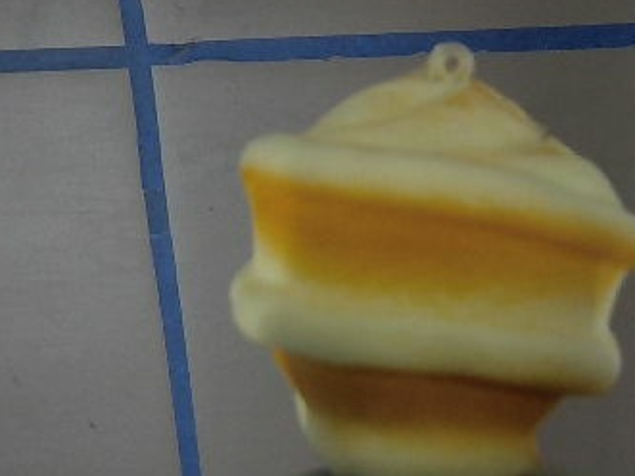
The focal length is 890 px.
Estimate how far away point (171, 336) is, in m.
0.43
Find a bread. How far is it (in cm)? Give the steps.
Position in the image: (436, 285)
Opposite edges: (286, 135), (547, 416)
Apparent span = sqrt((547 - 286)^2 + (416 - 135)^2) = 384 px
True span ≈ 5.0 cm
Depth = focal length * true span / apparent span = 890 * 5.0 / 384 = 11.6 cm
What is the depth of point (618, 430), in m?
0.42
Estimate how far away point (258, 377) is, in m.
0.43
